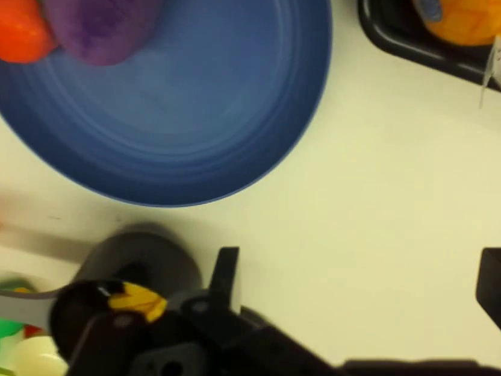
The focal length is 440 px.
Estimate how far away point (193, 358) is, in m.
0.114
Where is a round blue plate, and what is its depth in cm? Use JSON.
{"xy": [166, 128], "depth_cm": 36.1}
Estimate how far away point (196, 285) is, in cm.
38.4
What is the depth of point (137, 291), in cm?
33.4
